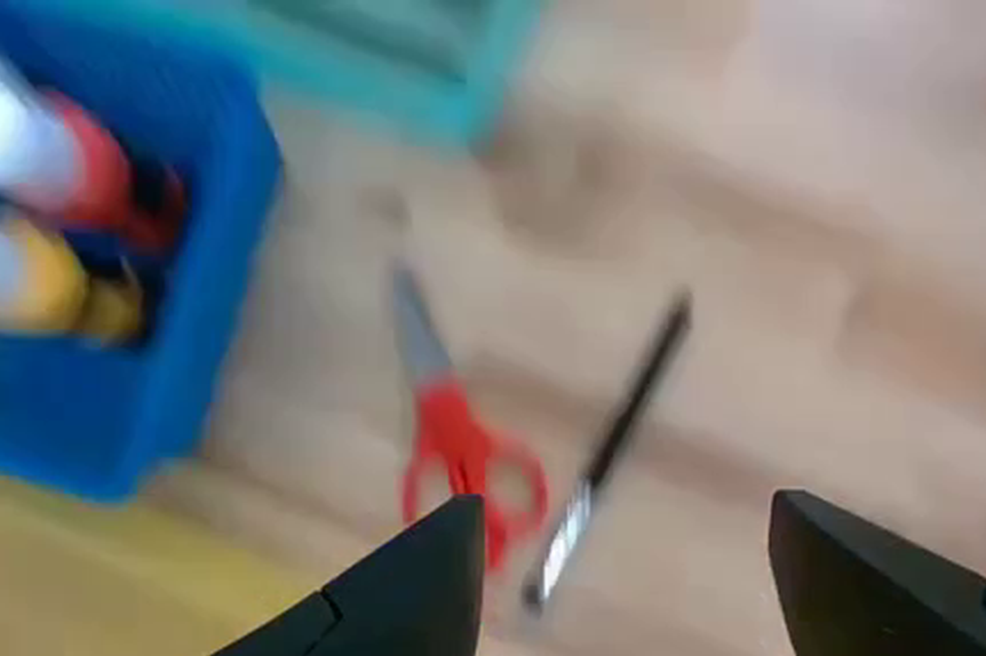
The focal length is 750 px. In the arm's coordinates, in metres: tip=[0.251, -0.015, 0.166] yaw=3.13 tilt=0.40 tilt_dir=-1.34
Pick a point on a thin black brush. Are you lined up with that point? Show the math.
Thin black brush: pixel (611, 446)
Spot straight below the gripper: (645, 470)
Gap right in the image ~ -0.013 m
Gap up in the image ~ 0.009 m
Image right, in the arm's axes = (cos(yaw), sin(yaw)) = (cos(3.13), sin(3.13)) = (-1.000, 0.012)
Image up, in the arm's axes = (-sin(yaw), cos(yaw)) = (-0.012, -1.000)
Move = gap right * image right + gap up * image up = -0.013 * (-1.000, 0.012) + 0.009 * (-0.012, -1.000) = (0.013, -0.009) m
New position = tip + move = (0.251, -0.015) + (0.013, -0.009) = (0.264, -0.024) m
Distance to move = sqrt(0.013**2 + (-0.009)**2) = 0.016 m
Lined up (within 0.02 m)? 0.016 < 0.02, so yes
